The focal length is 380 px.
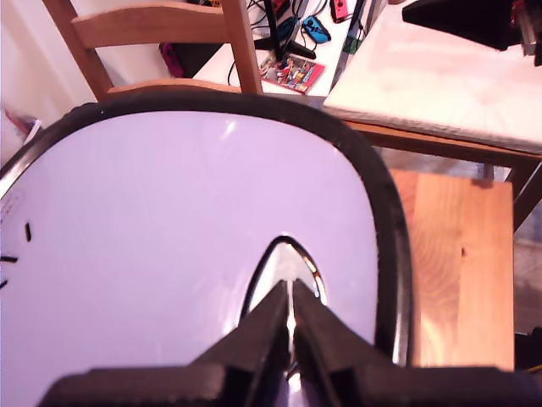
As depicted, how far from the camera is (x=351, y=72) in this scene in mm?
932

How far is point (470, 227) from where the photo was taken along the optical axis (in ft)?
1.280

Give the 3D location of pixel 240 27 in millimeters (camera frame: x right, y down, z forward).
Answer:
(-50, -254, 561)

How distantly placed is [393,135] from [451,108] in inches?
5.04

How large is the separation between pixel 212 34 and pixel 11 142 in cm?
31.8

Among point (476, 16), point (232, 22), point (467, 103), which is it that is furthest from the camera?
point (467, 103)

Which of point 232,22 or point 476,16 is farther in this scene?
point 232,22

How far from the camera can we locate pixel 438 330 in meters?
0.346

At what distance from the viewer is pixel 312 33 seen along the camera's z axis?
1.102 metres

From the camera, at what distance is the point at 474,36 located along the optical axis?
12.45 inches

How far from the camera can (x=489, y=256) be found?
1.218ft

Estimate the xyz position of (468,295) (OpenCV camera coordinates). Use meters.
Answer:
(0.179, 0.087, 0.356)

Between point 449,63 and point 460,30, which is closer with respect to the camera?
point 460,30

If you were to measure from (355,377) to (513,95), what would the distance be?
0.926 meters

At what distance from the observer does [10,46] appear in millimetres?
600

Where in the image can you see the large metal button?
[284,259]

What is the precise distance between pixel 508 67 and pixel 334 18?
0.503 metres

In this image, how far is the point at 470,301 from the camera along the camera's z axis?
35.3cm
